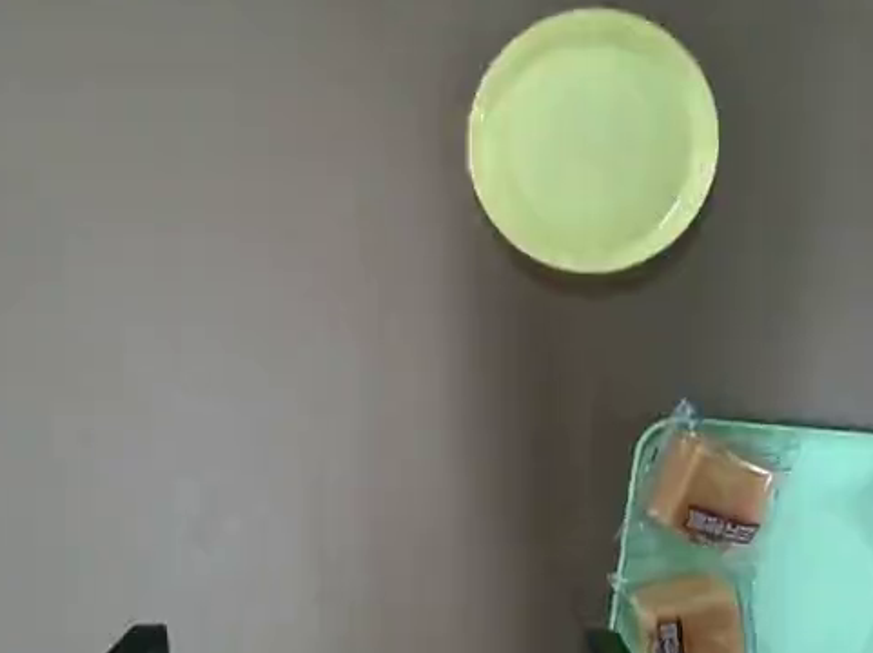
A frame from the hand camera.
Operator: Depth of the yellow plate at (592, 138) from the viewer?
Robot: Roughly 0.524 metres.
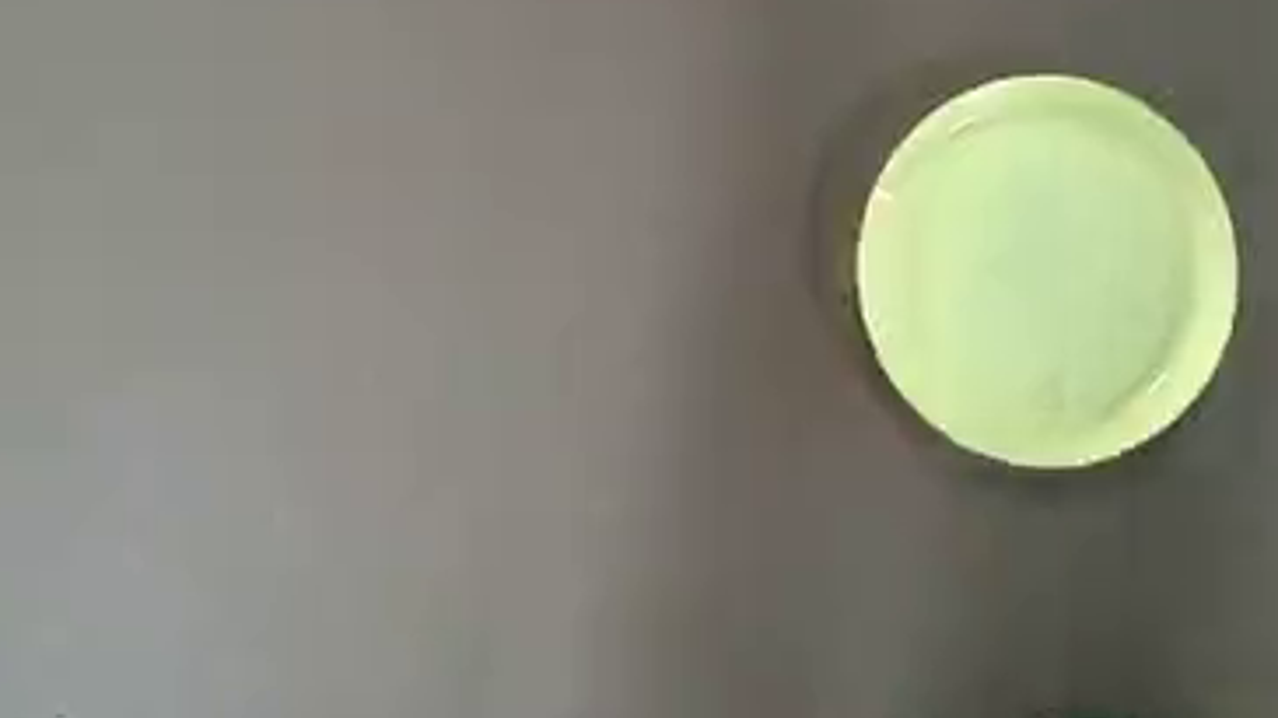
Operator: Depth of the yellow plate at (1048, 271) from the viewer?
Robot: Roughly 0.656 metres.
